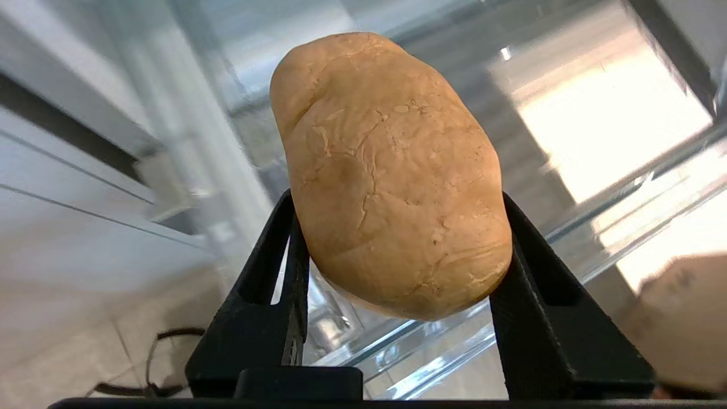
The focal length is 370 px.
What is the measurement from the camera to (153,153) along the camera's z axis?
36.9cm

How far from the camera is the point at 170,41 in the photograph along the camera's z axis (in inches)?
12.43

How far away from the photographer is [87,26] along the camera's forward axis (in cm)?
26.4

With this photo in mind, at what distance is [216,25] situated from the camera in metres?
0.346

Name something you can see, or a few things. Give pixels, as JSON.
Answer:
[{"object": "tan-brown potato", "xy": [392, 171]}]
